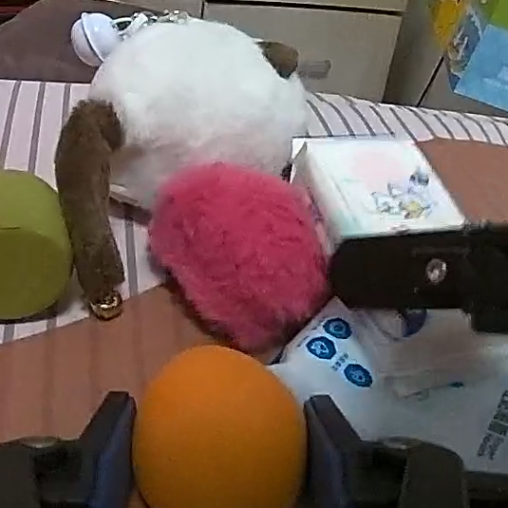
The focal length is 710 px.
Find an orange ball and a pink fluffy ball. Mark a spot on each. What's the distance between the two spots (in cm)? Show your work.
Orange ball: at (217, 438), depth ≈ 13.2 cm
Pink fluffy ball: at (234, 236), depth ≈ 19.3 cm
Gap across the image ≈ 3.9 cm
Depth gap = 19.3 - 13.2 = 6.1 cm
Distance = √(gap across the image² + depth gap²) = √(3.9² + 6.1²) = 7.2 cm
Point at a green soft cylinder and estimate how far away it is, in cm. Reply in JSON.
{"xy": [7, 254], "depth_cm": 18.7}
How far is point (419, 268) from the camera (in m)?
0.140
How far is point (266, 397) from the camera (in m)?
0.137
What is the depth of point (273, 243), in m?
0.191
